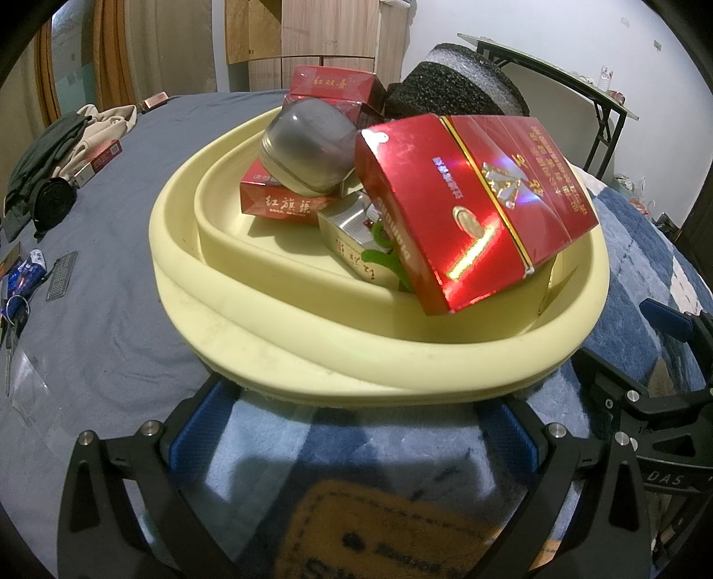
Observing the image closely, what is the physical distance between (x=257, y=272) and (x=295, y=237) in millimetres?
53

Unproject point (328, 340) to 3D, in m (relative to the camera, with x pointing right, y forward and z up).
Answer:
(-0.006, 0.068, -0.012)

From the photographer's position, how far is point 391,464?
8.2 cm

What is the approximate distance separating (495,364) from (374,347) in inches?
1.28

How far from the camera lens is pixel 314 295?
93 mm

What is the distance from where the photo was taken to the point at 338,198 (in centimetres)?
12.4

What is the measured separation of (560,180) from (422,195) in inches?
2.48

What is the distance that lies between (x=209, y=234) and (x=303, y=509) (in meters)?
0.119

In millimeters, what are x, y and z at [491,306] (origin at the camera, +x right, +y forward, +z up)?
(46, 83, -5)

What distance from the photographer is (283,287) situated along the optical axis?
0.316 feet

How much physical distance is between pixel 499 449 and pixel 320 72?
21.6cm

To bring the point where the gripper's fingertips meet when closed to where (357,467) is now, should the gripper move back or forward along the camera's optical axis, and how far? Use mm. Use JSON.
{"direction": "back", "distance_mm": 49}

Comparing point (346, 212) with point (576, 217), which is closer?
point (576, 217)

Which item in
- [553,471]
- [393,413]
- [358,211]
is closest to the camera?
[553,471]

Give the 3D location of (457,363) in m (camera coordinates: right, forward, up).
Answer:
(0.026, 0.063, -0.018)

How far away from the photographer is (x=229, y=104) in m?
0.305

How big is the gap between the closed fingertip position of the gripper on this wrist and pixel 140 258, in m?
0.149

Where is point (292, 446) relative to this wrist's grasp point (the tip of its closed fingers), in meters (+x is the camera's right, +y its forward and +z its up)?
(-0.022, -0.045, -0.021)

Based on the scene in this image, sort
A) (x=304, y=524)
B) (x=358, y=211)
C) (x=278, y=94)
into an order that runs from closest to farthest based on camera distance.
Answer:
(x=304, y=524)
(x=358, y=211)
(x=278, y=94)

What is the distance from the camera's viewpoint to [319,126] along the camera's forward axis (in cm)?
9.9

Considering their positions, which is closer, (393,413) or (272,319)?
(272,319)

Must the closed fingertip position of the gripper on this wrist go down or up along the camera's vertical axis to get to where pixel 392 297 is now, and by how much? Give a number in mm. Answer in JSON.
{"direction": "up", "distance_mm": 33}

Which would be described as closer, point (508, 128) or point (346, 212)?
point (508, 128)

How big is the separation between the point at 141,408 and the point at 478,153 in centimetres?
16.0

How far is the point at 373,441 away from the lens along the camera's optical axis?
0.088 m

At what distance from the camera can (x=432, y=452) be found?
8.5cm

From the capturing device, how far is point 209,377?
0.298 feet
